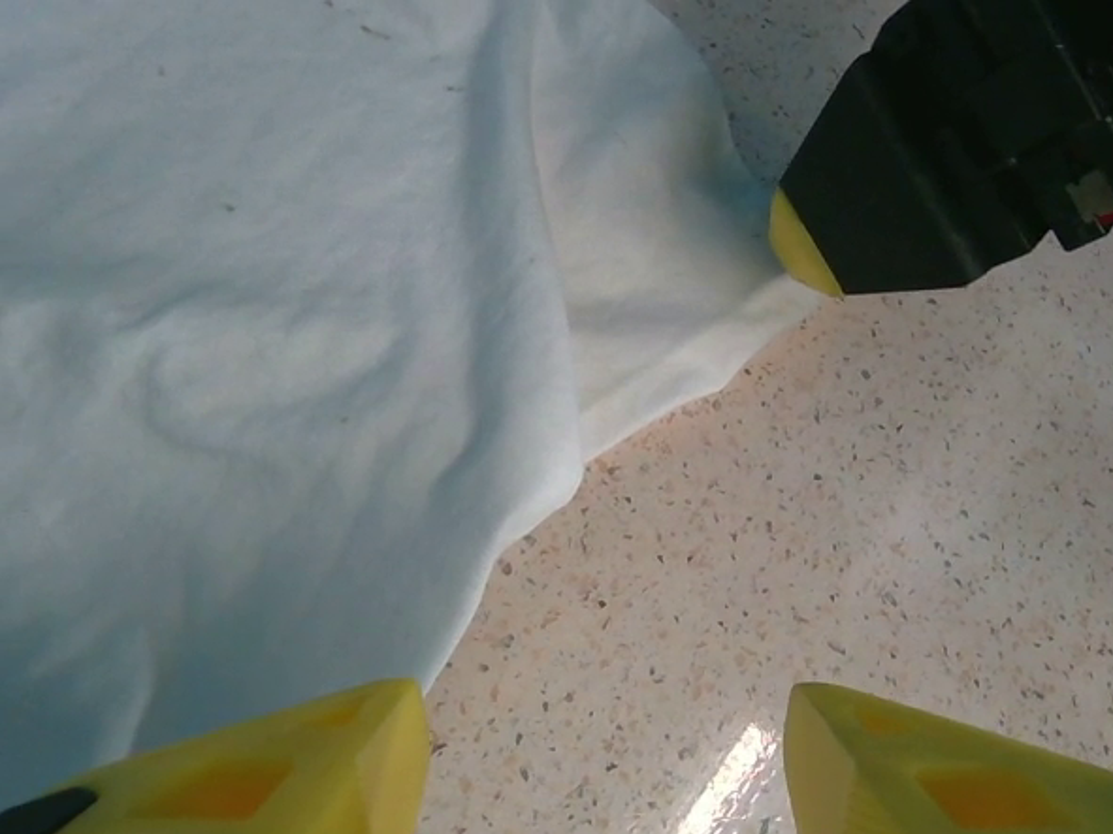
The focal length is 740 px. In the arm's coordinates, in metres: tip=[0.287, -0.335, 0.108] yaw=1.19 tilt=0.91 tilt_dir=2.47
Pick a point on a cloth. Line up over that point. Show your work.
Cloth: pixel (275, 339)
Spot straight below the gripper: (472, 731)
Gap right in the image ≈ -0.059 m
Gap up in the image ≈ 0.093 m
Image right, in the arm's axes = (cos(yaw), sin(yaw)) = (cos(1.19), sin(1.19)) = (0.372, 0.928)
Image up, in the arm's axes = (-sin(yaw), cos(yaw)) = (-0.928, 0.372)
Move = gap right * image right + gap up * image up = -0.059 * (0.372, 0.928) + 0.093 * (-0.928, 0.372) = (-0.108, -0.020) m
Goal = tip + move = (0.287, -0.335) + (-0.108, -0.020) = (0.179, -0.355) m
Length of the move = sqrt((-0.108)^2 + (-0.020)^2) = 0.110 m
Lined up already (within 0.02 m)? 0.110 >= 0.02, so no
